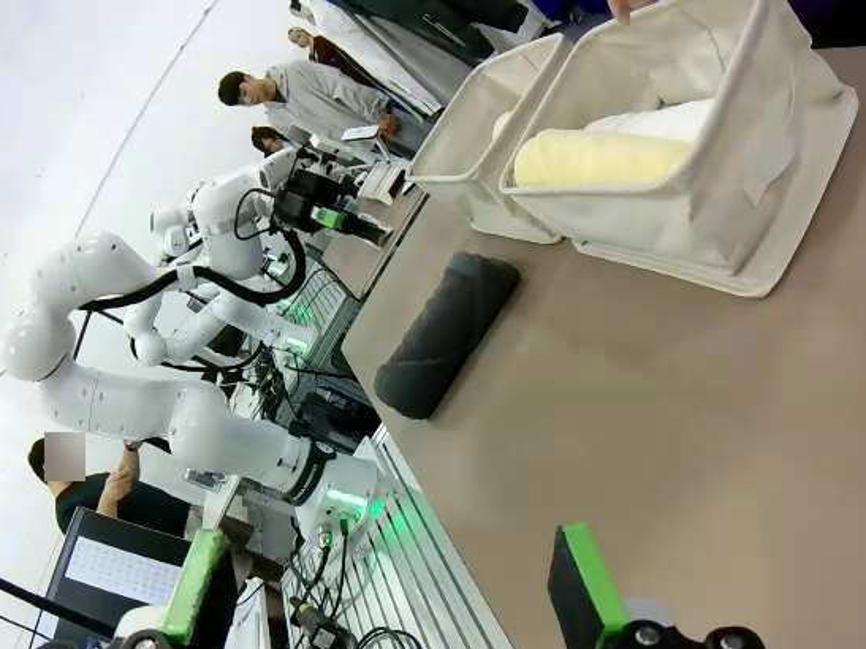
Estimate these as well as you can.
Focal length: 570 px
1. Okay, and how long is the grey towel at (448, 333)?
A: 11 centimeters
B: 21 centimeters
B: 21 centimeters
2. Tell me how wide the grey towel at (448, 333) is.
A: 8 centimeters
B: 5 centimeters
A: 8 centimeters
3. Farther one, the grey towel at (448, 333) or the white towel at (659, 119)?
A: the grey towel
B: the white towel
A: the grey towel
